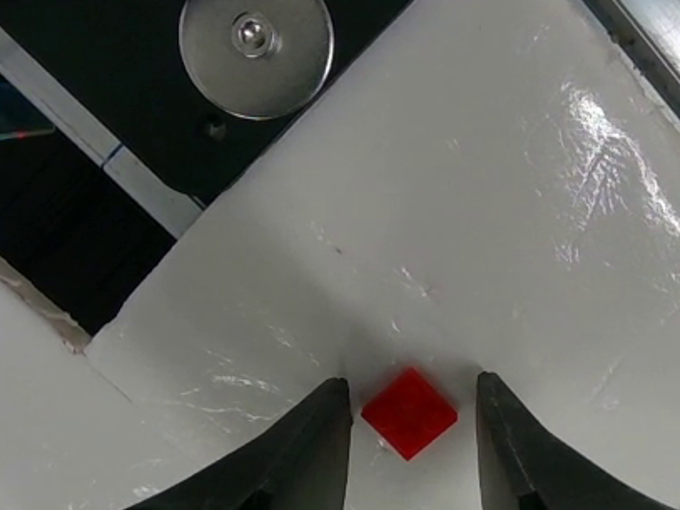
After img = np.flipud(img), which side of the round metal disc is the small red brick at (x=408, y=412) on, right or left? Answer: right
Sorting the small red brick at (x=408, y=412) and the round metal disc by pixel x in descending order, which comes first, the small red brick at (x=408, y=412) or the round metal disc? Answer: the small red brick
